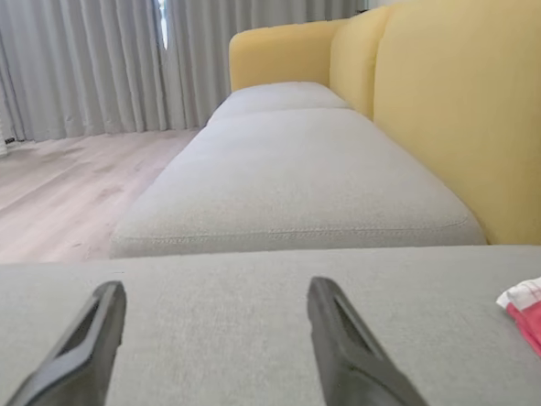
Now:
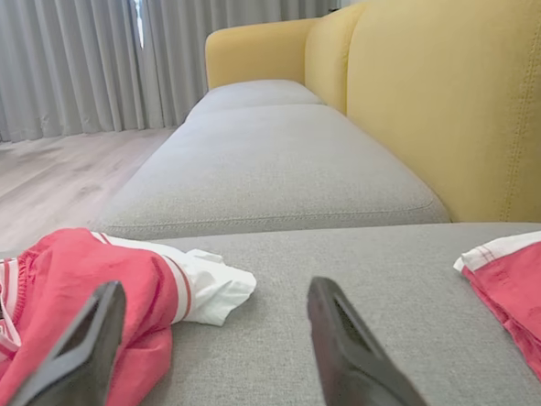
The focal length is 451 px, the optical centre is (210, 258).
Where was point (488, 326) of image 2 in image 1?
[538, 377]
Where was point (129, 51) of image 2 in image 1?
[153, 52]
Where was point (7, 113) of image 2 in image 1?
[31, 112]
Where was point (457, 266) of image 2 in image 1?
[501, 302]
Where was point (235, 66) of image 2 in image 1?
[259, 68]
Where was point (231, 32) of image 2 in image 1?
[255, 33]
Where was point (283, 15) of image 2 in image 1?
[309, 16]
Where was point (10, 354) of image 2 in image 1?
hidden
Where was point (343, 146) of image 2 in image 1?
[371, 155]
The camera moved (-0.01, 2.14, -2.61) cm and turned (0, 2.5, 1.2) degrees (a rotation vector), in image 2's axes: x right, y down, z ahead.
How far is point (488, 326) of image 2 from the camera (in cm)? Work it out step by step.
In image 1: (538, 377)
Lens distortion: too large to triangulate
Depth ~ 30.0 cm
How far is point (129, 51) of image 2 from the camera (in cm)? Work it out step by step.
In image 1: (153, 52)
Lens distortion: small
With the camera's turn undone = (153, 52) rotated by (0, -2.5, -1.2) degrees = (129, 52)
Disparity in y = 52 - 51 = 1 px, too small to triangulate
Depth ~ 355.2 cm
